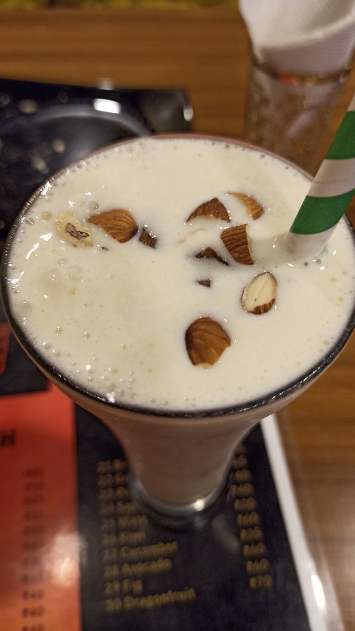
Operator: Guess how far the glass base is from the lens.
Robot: Estimated at 0.462 metres.
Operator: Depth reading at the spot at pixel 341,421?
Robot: Approximately 0.462 metres.
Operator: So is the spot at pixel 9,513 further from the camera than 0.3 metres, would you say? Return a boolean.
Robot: true
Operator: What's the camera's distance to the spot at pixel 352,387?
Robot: Depth: 0.472 metres.
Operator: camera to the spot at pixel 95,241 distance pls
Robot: Roughly 0.360 metres from the viewpoint.
